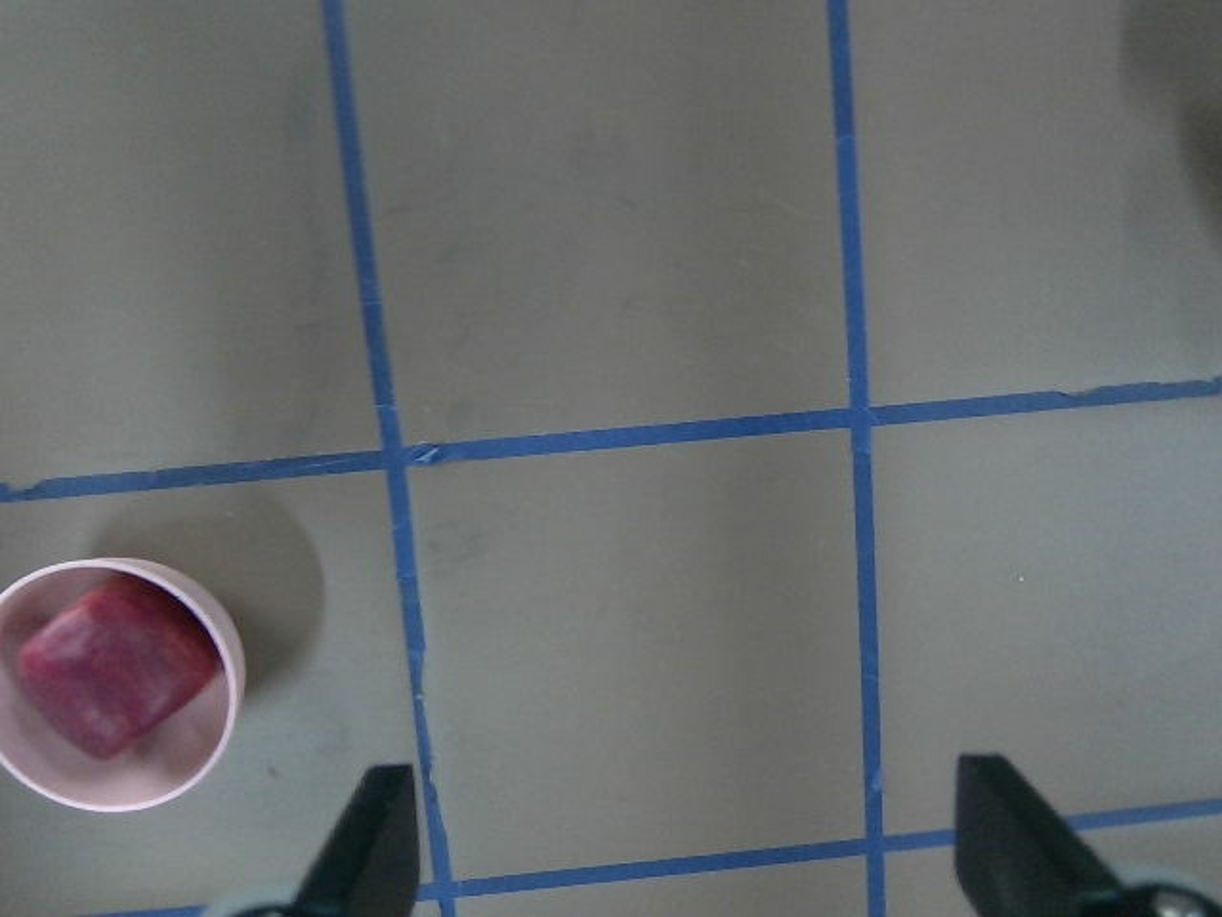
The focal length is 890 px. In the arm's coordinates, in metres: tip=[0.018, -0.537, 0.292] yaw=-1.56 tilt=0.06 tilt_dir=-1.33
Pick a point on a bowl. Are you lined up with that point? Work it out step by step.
Bowl: at (172, 755)
Going straight down, the gripper lands at: (612, 525)
Error right in the picture ≈ -0.212 m
Error up in the picture ≈ -0.099 m
Picture right, in the arm's axes = (cos(yaw), sin(yaw)) = (cos(-1.56), sin(-1.56)) = (0.011, -1.000)
Picture up, in the arm's axes = (-sin(yaw), cos(yaw)) = (1.000, 0.011)
Move = error right × picture right + error up × picture up = -0.212 × (0.011, -1.000) + (-0.099) × (1.000, 0.011) = (-0.101, 0.211) m
New position = tip + move = (0.018, -0.537) + (-0.101, 0.211) = (-0.083, -0.326) m
Length of the move = √((-0.101)² + 0.211²) = 0.234 m
Lined up (within 0.02 m)? 0.234 ≥ 0.02, so no
